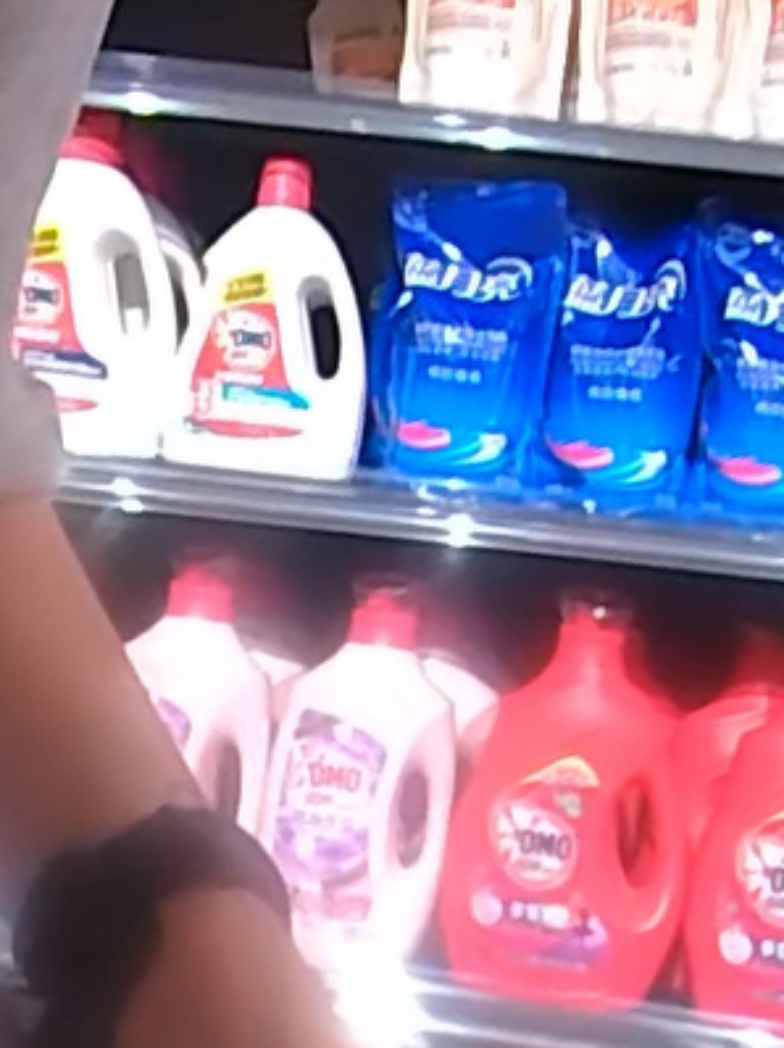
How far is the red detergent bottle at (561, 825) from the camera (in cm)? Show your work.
Opposite edges: (602, 602), (545, 1000)
Actual size ≈ 33.0 cm
Size in pixels = sqrt((602 - 545)^2 + (1000 - 602)^2) = 402 px
Focal length ≈ 1490 px
Distance = focal length * actual size / size in pixels = 1490 * 33.0 / 402 = 122.3 cm
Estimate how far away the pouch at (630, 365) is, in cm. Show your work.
Opposite edges: (653, 232), (611, 511)
Actual size ≈ 22.8 cm
Size in pixels = sqrt((653 - 611)^2 + (511 - 232)^2) = 282 px
Distance = focal length * actual size / size in pixels = 1490 * 22.8 / 282 = 120.5 cm
